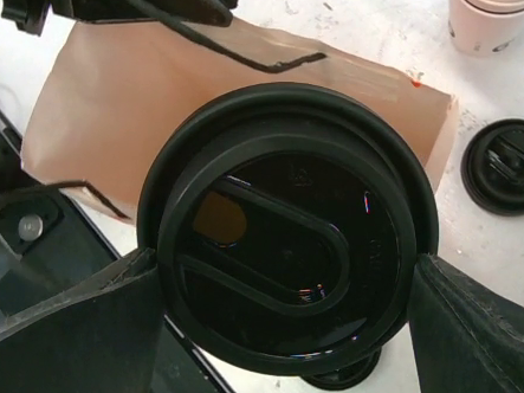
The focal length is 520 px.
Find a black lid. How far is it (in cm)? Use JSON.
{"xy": [510, 167], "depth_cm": 46.0}
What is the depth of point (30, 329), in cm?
8.3
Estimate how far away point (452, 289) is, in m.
0.109
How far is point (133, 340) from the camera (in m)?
0.117
